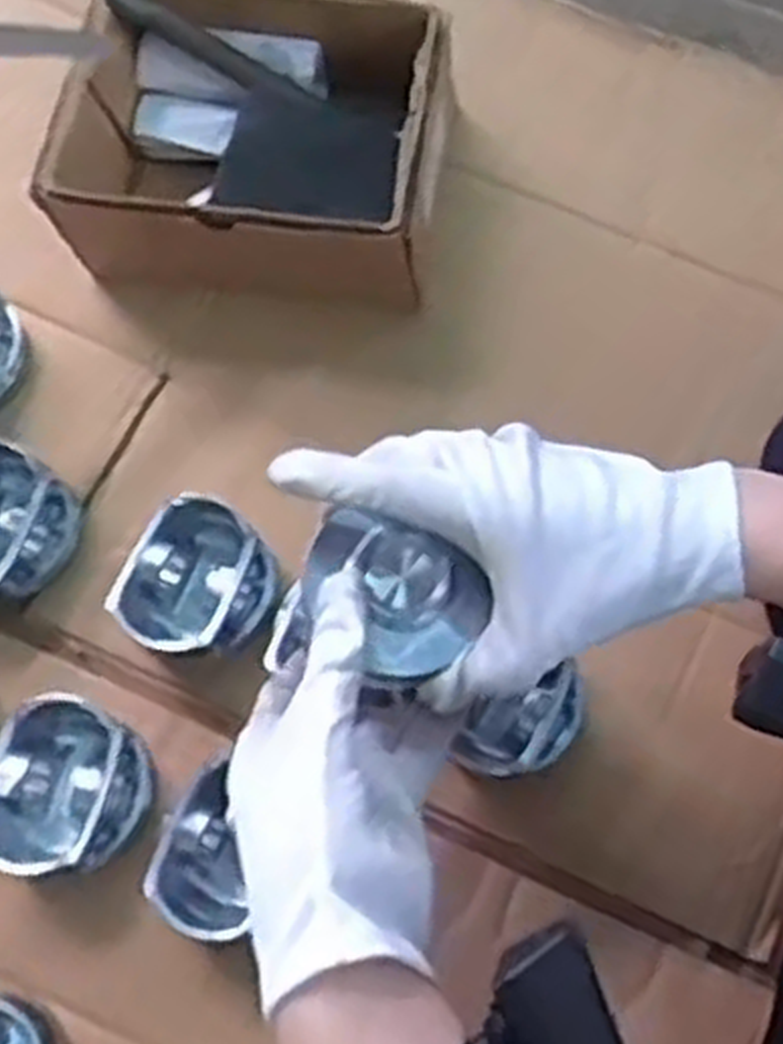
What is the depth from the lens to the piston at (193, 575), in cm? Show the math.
Edge pixels: (241, 516), (150, 653)
Real size across the view ≈ 8.4 cm
Size in pixels = √((241 − 150)² + (653 − 516)²) = 164 px
Focal length ≈ 1230 px
Distance = focal length × real size / size in pixels = 1230 × 8.4 / 164 = 63.0 cm
